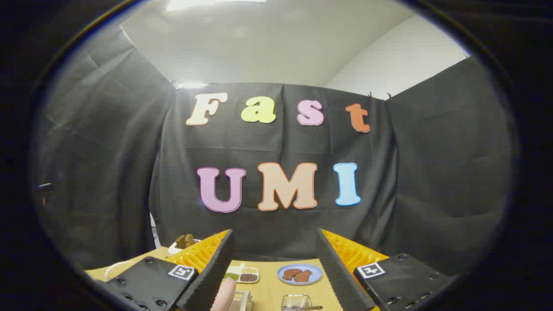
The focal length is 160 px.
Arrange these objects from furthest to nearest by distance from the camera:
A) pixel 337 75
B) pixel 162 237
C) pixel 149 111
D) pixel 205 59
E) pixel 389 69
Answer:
pixel 337 75
pixel 205 59
pixel 389 69
pixel 149 111
pixel 162 237

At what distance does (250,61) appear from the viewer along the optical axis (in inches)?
85.57

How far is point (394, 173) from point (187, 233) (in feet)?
4.93

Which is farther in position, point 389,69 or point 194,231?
point 389,69

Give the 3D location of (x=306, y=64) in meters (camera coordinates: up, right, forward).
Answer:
(1.758, 0.498, 2.279)

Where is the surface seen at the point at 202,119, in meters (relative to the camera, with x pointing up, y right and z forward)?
(0.309, -0.526, 1.060)

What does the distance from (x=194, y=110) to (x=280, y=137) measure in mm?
702

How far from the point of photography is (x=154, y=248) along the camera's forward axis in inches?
27.85

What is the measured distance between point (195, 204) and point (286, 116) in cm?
89.4

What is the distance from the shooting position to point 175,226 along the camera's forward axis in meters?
0.81

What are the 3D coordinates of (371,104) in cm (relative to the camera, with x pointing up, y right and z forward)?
(53.4, 83.3, 119.2)

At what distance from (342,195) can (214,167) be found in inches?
32.59

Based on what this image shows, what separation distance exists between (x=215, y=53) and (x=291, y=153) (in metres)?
2.26

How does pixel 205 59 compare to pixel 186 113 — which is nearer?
pixel 186 113

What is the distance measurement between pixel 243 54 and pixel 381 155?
7.892 feet

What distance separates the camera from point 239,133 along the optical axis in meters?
1.04

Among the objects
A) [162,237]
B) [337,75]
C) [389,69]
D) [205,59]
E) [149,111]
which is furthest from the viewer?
[337,75]

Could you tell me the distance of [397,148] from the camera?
100.3 centimetres

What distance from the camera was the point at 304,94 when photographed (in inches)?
46.55

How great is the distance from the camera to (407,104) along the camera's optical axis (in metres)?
0.90

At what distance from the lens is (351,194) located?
0.93 meters

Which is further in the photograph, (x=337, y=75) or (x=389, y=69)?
(x=337, y=75)

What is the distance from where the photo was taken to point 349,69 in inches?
80.66
